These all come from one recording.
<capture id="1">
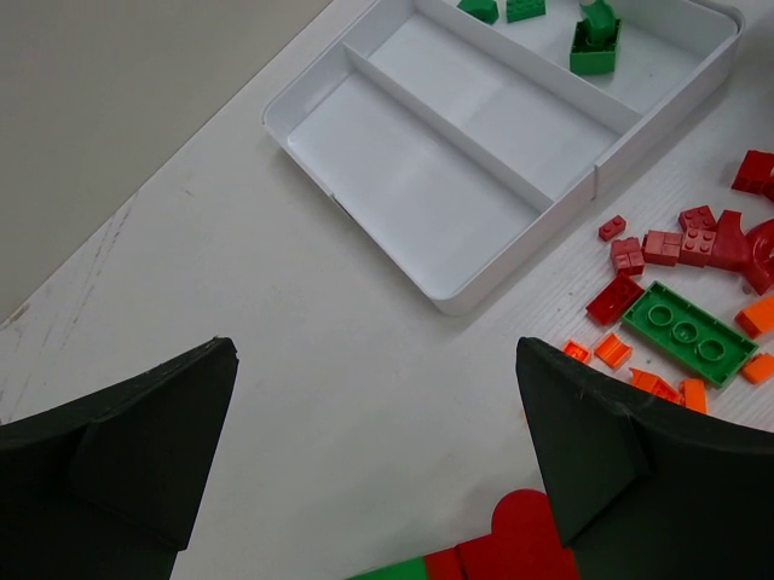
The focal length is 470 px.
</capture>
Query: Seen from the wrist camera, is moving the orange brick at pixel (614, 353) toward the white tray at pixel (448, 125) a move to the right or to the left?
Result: Left.
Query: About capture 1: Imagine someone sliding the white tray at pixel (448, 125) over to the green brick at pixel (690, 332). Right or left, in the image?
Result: Right.
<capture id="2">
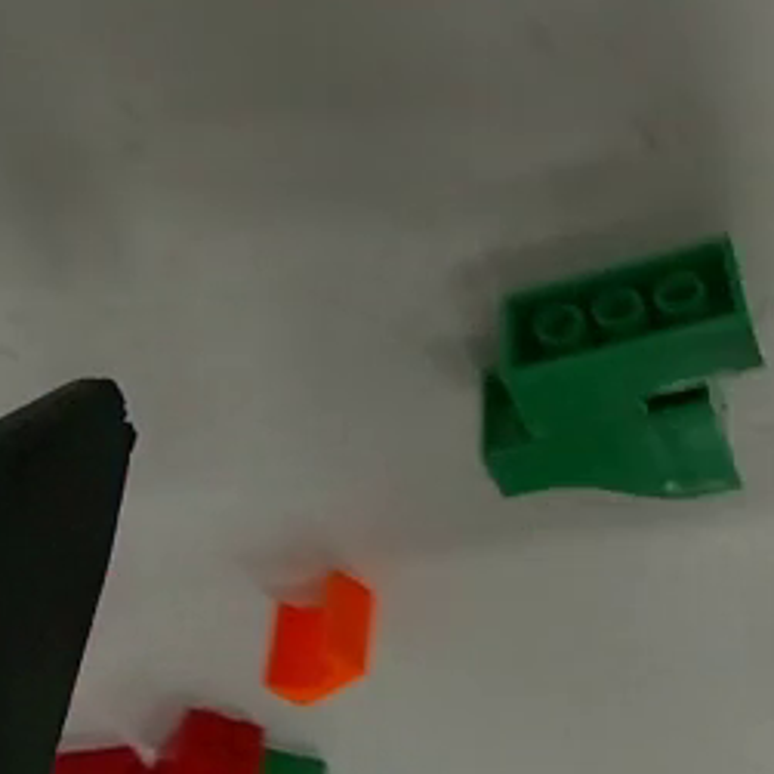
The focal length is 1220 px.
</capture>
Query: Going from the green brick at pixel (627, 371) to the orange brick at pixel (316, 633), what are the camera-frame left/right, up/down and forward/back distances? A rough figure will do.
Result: Left: 5 centimeters / down: 5 centimeters / forward: 5 centimeters.
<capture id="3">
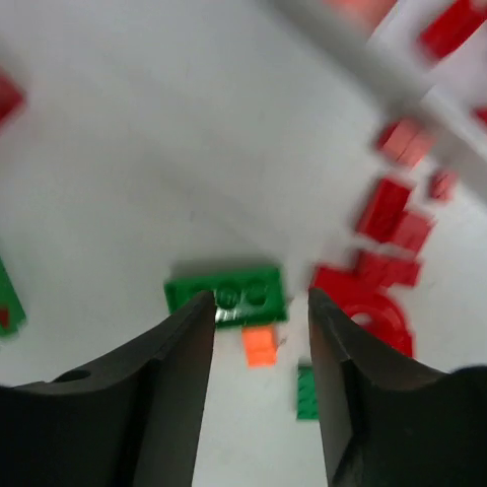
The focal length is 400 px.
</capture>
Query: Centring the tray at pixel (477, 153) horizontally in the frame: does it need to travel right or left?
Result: Left.
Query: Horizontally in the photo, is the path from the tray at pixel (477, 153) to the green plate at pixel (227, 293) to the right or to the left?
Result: Left.
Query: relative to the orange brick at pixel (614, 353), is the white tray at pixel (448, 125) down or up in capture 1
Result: Up.
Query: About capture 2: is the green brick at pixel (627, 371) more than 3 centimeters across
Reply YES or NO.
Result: NO.
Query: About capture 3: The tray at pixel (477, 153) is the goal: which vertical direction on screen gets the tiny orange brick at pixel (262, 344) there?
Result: Up.
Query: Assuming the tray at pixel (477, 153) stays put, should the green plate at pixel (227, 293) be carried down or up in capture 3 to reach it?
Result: Up.
